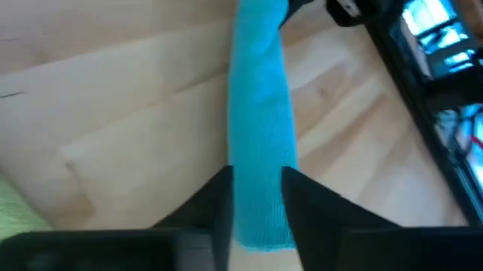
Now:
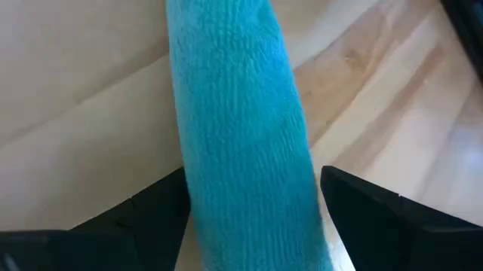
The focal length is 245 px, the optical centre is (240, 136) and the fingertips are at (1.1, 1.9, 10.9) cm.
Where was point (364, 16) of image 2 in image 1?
[332, 69]
